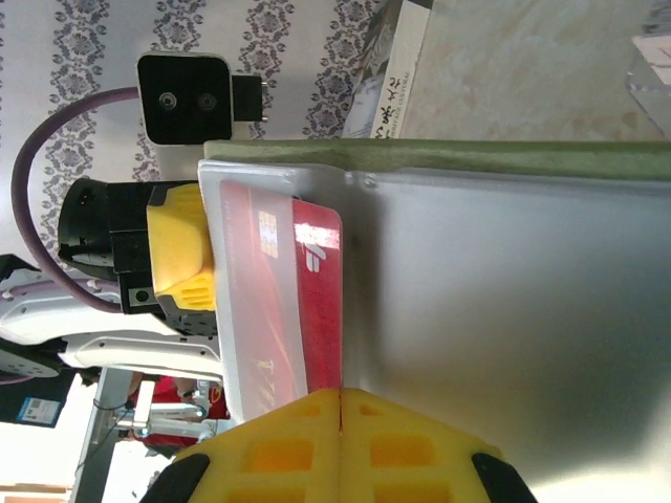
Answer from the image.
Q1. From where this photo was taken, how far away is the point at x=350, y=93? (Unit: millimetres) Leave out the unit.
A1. 728

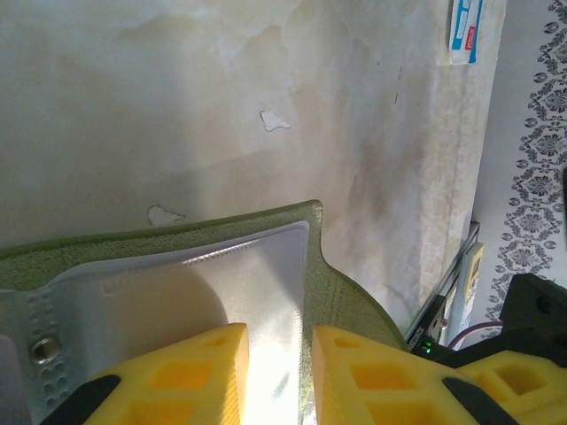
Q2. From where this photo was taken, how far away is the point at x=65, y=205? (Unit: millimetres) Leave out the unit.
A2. 75

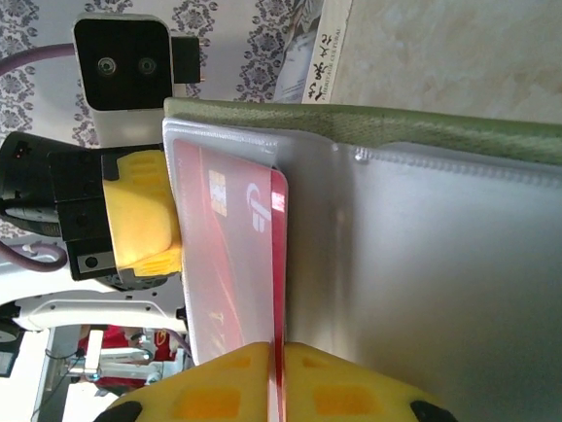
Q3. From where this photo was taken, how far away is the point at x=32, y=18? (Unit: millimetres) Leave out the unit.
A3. 598

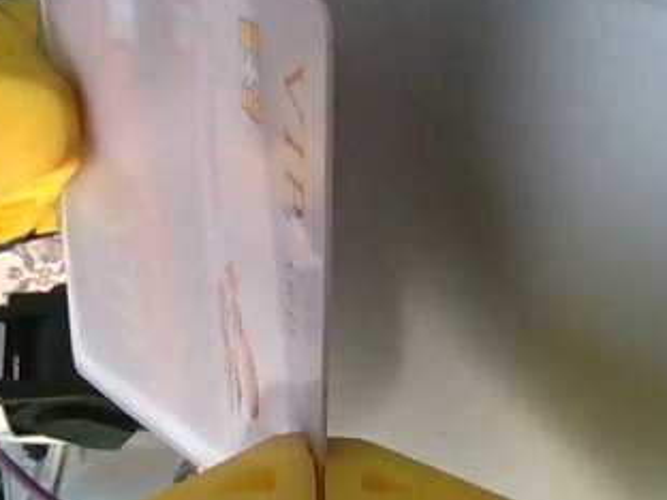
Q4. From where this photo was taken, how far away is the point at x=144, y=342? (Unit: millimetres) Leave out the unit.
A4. 156

